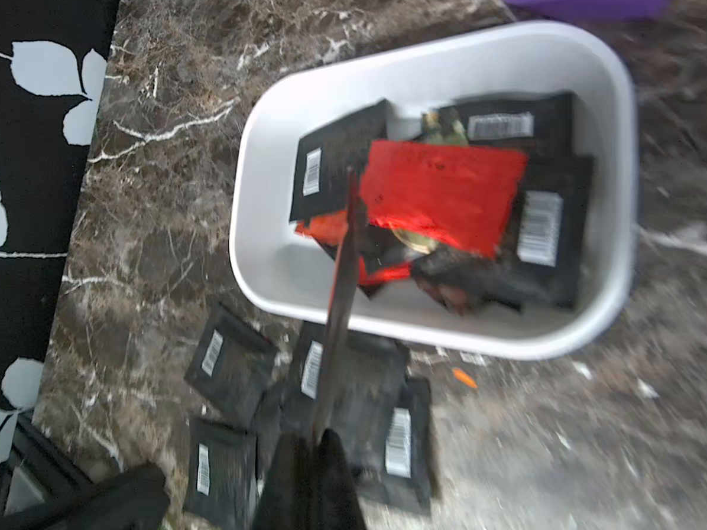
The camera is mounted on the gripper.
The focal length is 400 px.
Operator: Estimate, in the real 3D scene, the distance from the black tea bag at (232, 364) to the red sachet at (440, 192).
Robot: 241 millimeters.
